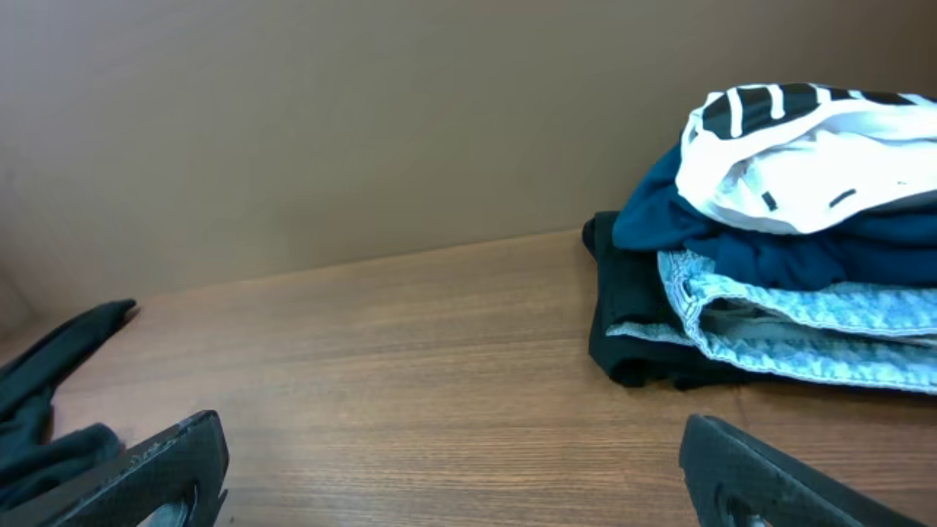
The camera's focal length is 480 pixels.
Am I to the right of the blue garment at (876, 249), meaning I should slide left? -> No.
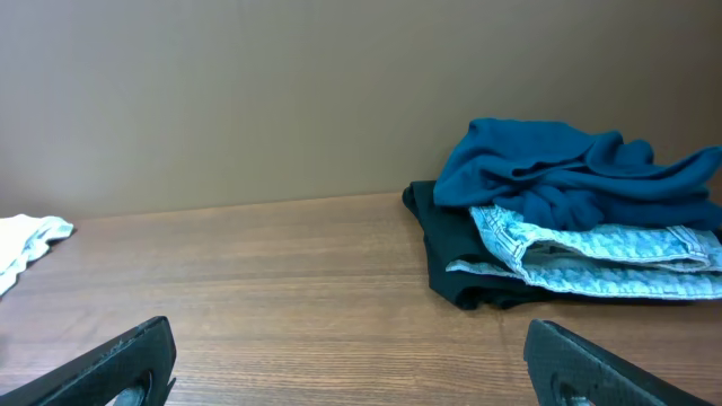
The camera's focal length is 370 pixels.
Am I to the right of the blue garment at (572, 178), meaning I should slide left? -> No.
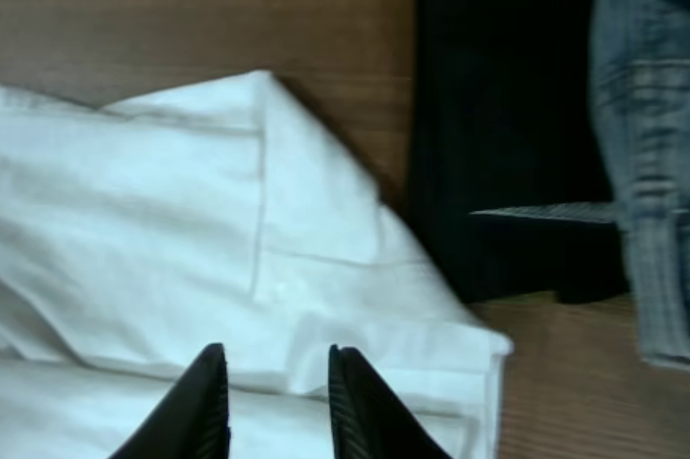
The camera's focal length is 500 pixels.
Am I to the right of the black garment at (504, 150), meaning I should slide left? -> No.
